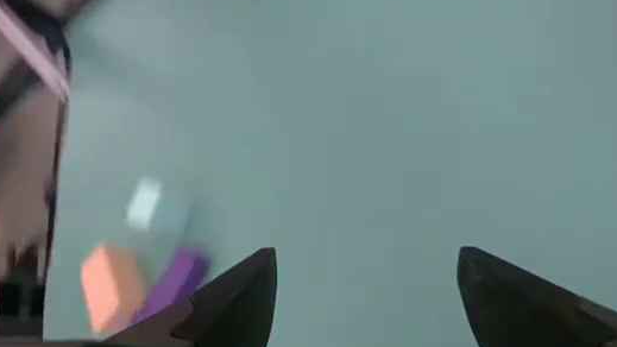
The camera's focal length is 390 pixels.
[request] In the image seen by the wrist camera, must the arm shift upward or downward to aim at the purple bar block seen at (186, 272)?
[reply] down
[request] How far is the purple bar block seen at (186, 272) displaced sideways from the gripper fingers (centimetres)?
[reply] left 10.4
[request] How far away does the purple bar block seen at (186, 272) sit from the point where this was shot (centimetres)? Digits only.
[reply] 25.2
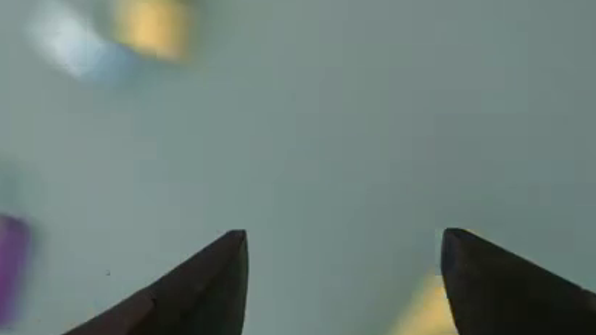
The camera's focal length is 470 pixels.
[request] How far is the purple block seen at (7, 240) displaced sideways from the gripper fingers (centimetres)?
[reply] left 20.0
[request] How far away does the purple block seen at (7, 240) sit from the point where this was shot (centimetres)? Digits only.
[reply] 30.4
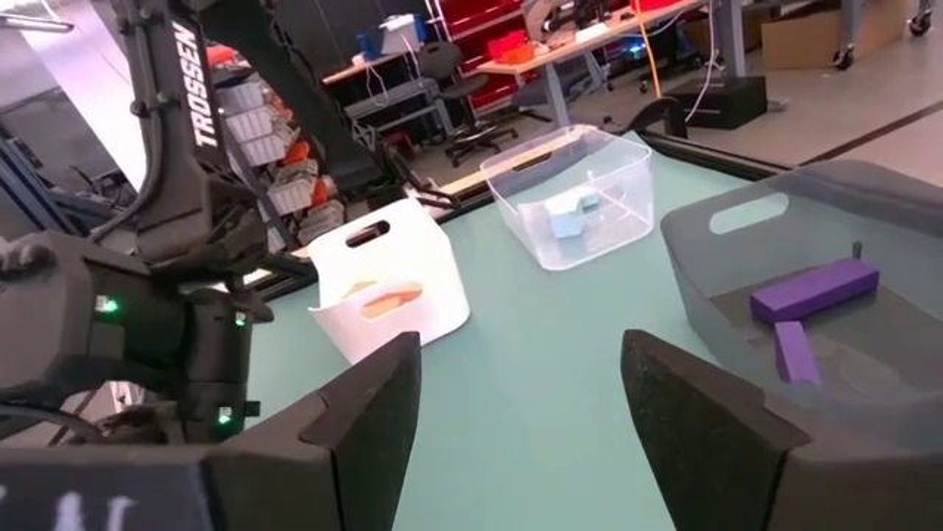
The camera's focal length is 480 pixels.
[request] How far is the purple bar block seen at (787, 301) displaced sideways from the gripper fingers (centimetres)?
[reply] right 19.5
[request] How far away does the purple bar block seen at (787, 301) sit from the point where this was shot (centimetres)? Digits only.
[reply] 31.0
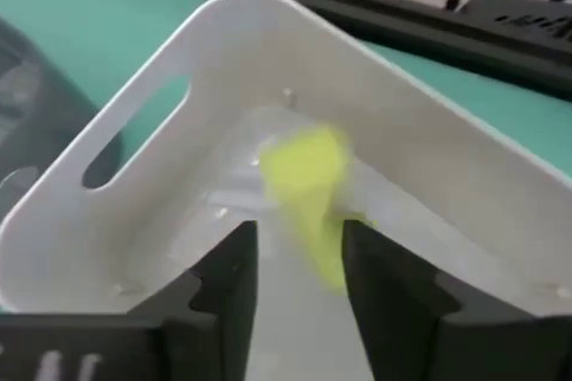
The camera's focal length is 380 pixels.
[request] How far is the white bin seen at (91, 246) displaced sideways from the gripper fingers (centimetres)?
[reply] left 8.2
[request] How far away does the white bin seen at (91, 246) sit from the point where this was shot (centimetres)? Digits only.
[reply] 16.2
